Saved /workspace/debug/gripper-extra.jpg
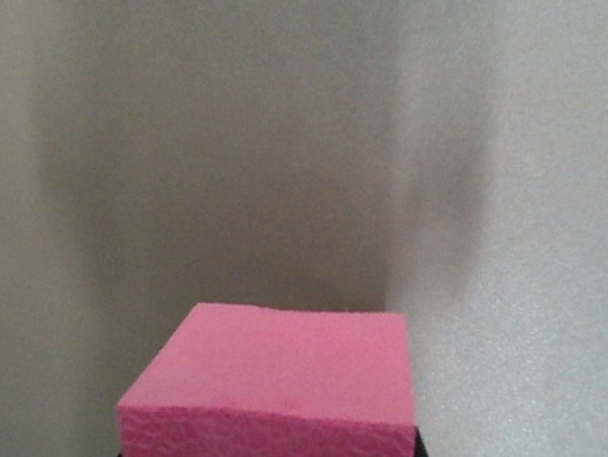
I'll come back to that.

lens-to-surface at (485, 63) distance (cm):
18
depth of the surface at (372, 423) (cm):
11
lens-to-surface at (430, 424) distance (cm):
20
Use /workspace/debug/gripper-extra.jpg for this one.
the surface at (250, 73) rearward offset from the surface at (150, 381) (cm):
7
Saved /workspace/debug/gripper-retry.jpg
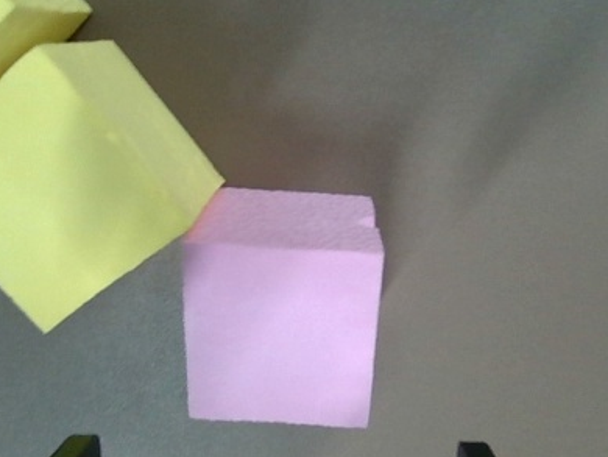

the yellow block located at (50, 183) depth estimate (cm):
17
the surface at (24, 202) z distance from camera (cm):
17
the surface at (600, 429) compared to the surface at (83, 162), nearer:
surface at (83, 162)
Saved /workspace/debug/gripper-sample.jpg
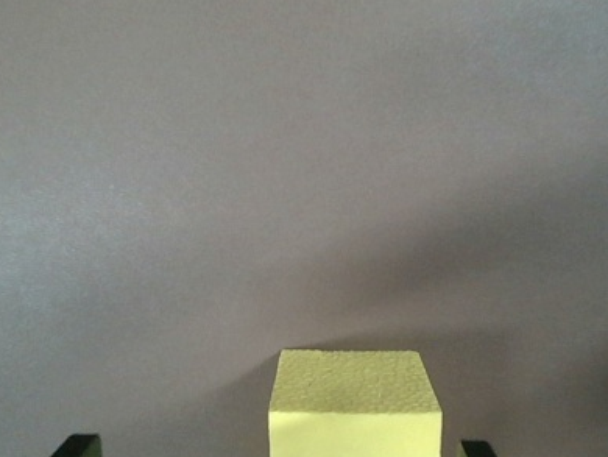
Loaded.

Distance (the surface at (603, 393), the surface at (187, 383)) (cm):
18
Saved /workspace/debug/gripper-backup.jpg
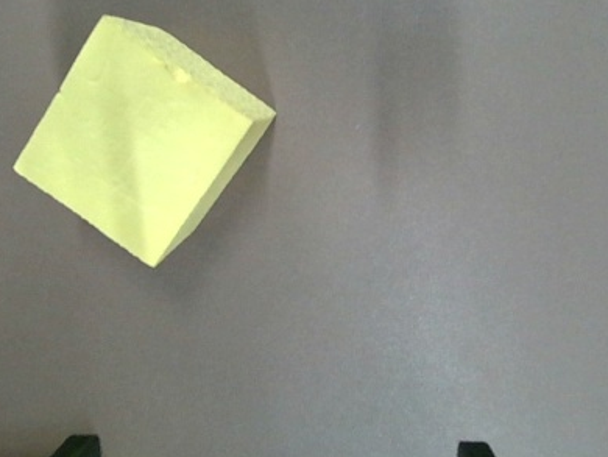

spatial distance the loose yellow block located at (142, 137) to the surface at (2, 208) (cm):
11
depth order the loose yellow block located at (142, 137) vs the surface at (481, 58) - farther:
surface at (481, 58)
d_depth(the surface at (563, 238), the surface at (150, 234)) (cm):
5
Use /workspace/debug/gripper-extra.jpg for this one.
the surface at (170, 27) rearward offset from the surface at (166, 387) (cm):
7
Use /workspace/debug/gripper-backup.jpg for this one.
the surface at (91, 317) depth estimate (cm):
29
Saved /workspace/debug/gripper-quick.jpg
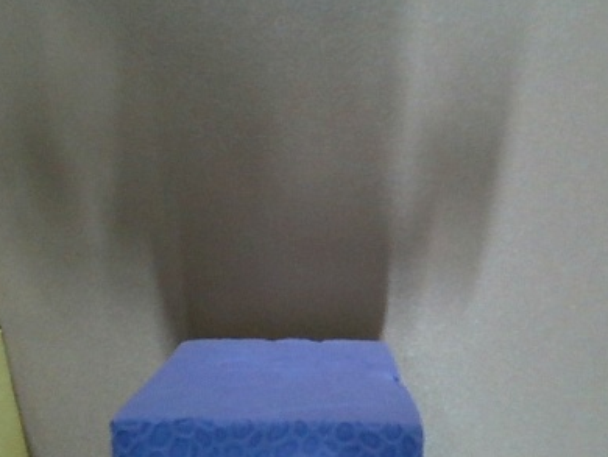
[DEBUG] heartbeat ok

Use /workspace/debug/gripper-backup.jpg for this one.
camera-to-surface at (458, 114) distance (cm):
25
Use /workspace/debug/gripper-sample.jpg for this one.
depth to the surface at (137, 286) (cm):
26
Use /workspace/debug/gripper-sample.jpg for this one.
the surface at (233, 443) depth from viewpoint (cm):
27
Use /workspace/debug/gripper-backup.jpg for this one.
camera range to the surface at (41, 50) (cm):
26
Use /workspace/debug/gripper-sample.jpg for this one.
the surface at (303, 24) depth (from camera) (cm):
25
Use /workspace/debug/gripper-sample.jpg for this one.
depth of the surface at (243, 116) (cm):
25
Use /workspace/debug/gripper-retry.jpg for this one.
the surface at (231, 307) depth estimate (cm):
18
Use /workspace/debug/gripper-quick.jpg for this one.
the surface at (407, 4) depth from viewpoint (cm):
15
